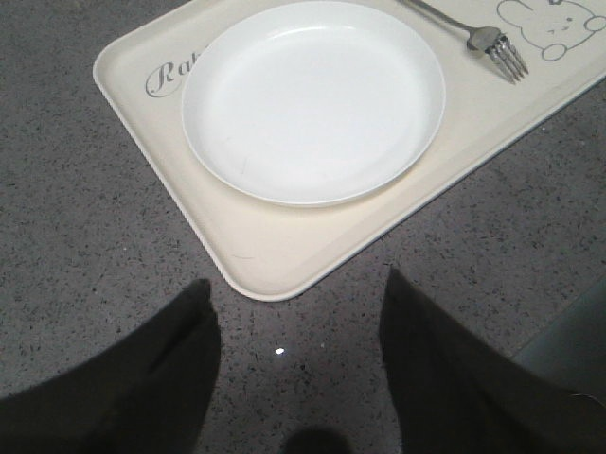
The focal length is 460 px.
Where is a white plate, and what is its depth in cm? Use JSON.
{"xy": [314, 101], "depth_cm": 34.1}
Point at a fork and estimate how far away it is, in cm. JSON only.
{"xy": [489, 40], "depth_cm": 34.9}
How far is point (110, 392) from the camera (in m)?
0.07
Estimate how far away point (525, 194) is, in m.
0.29
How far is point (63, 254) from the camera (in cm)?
30.3
